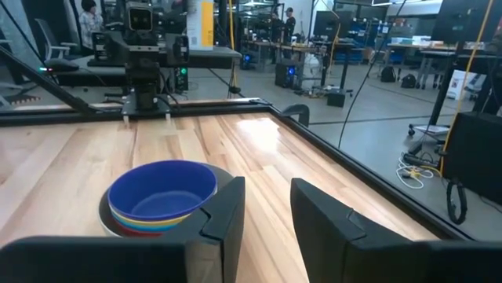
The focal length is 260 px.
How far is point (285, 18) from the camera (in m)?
4.484
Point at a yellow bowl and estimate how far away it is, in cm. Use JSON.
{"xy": [158, 224], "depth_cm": 24.1}
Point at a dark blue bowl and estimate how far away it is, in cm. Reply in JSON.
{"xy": [162, 189], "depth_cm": 33.9}
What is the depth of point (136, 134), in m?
0.592
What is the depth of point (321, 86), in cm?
416.1
